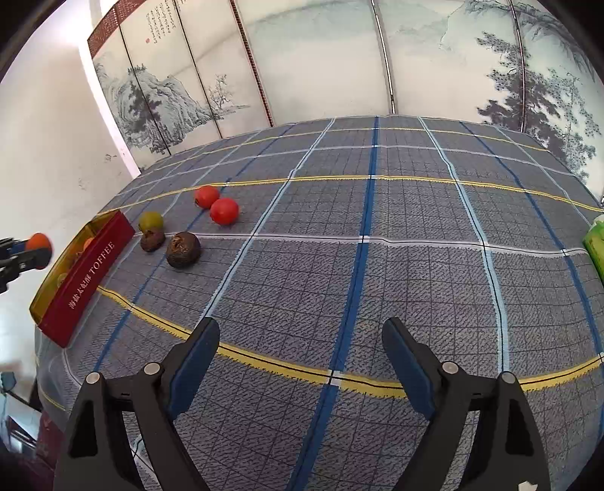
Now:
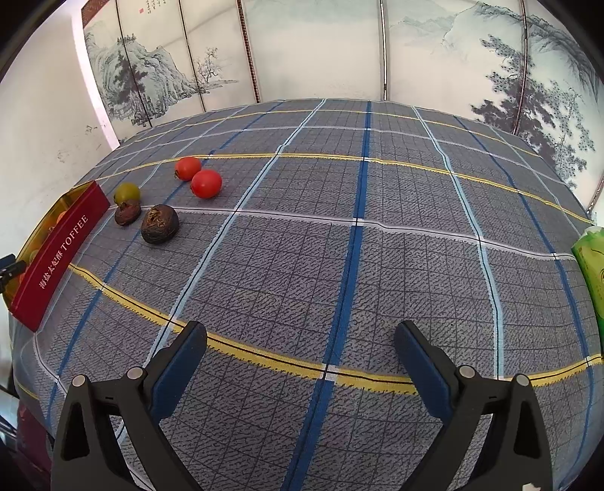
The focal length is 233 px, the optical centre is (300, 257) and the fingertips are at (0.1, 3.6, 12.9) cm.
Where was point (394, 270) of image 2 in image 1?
[397, 282]
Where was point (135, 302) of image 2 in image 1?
[162, 320]
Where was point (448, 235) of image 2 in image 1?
[451, 244]
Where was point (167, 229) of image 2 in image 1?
[189, 254]
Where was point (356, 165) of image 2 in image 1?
[363, 184]
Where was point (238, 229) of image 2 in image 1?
[254, 252]
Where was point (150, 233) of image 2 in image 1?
[174, 259]
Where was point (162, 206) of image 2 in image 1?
[184, 233]
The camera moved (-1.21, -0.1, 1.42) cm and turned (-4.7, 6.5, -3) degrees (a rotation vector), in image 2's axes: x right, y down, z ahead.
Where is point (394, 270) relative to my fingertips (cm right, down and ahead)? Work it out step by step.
Match in image 1: (397, 282)
Lens distortion: small
Corrected for the turn = (397, 282) rotated by (4.7, -6.5, 3) degrees = (366, 266)
Disparity in x = 366 - 394 = -28 px
Pixels from centre = 366 - 300 = 66 px
Depth = (focal length × move right - pixels from centre × move ahead) / disparity = (233 × (-1.21) - 66 × 1.42) / (-28) = (-281.93 - 93.72) / (-28) = -375.65 / (-28) = 13.4 cm
Right of the camera ≈ 5.7 cm
Down from the camera ≈ 0.8 cm
Offset = (right, down, depth) - fingertips = (5.7, 0.8, 13.4) - (0.1, 3.6, 12.9) = (5.6, -2.8, 0.5) cm
Is that point where the fingertips would close? no
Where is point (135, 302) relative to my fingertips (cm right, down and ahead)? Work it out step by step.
Match in image 1: (162, 320)
Lens distortion: too large to triangulate
Estimated depth ≈ 14.5 cm
Right of the camera ≈ -12.8 cm
Down from the camera ≈ 3.5 cm
Offset = (right, down, depth) - fingertips = (-12.8, 3.5, 14.5) - (0.1, 3.6, 12.9) = (-12.9, -0.1, 1.6) cm
Is that point where the fingertips would close? no
